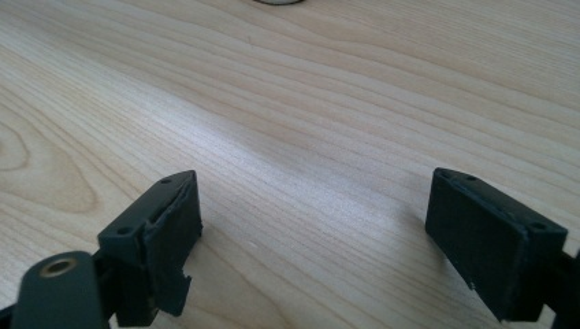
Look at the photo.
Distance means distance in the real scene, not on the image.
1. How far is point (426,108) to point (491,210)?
7.4 cm.
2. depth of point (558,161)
11.6 cm.
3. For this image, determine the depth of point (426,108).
12.9 cm.
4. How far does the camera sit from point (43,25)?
15.6 cm.
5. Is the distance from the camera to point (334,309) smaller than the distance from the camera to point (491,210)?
Nope.
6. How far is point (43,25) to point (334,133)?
16.3 cm.
